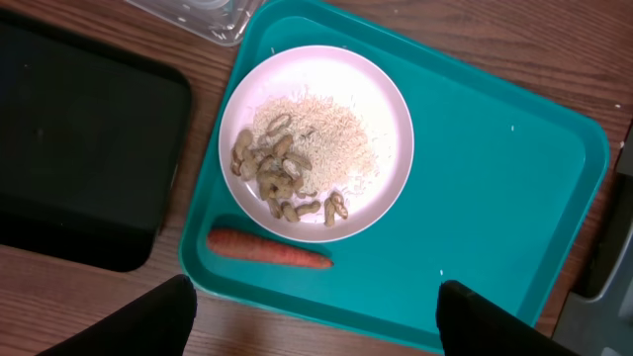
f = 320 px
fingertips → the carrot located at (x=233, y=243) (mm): 225
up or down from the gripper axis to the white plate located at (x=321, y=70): up
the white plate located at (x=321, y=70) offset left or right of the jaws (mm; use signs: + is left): -4
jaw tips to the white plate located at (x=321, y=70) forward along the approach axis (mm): 249
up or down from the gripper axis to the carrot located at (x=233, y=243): down
